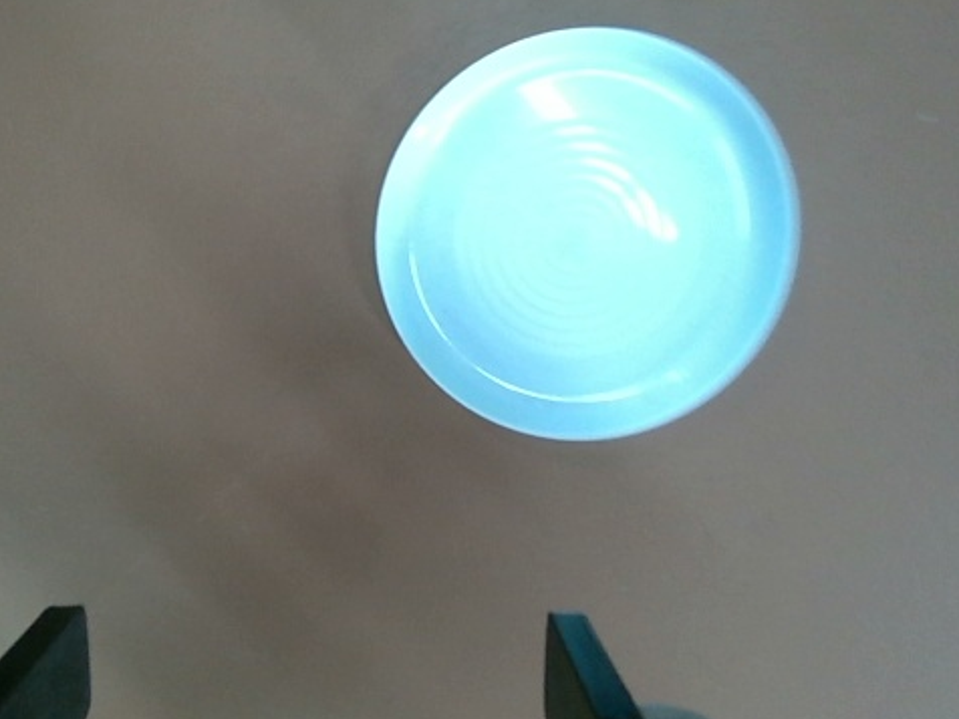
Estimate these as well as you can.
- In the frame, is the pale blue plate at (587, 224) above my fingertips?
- Yes.
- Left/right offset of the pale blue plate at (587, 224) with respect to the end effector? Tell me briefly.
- About 11 centimeters right.
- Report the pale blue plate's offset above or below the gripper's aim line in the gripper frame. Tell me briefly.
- Looks like 9 centimeters up.
